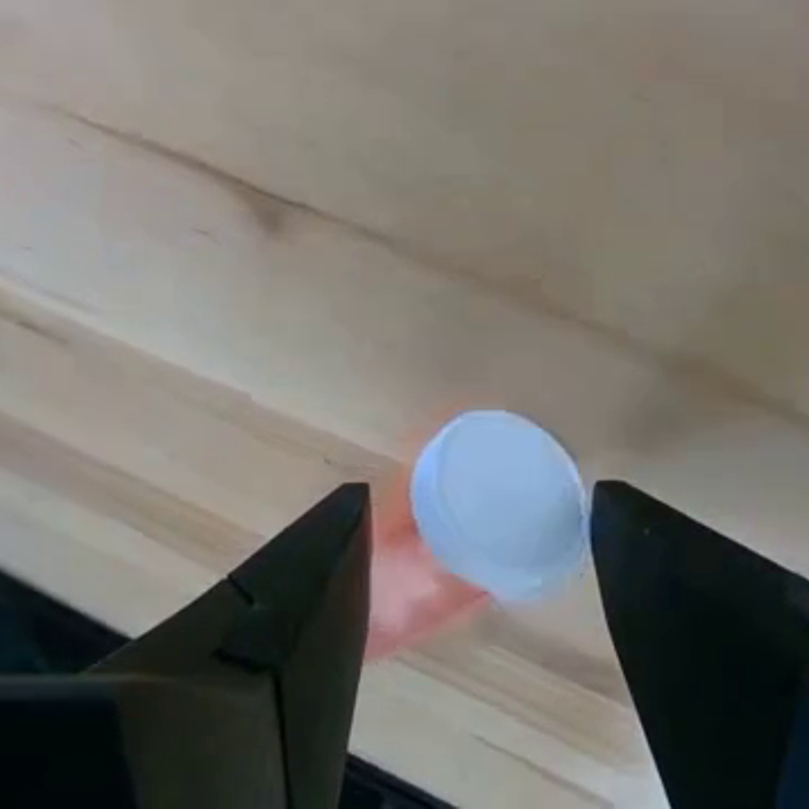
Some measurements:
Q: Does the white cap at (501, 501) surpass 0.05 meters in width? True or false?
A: false
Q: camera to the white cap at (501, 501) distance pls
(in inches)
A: 4.2 inches
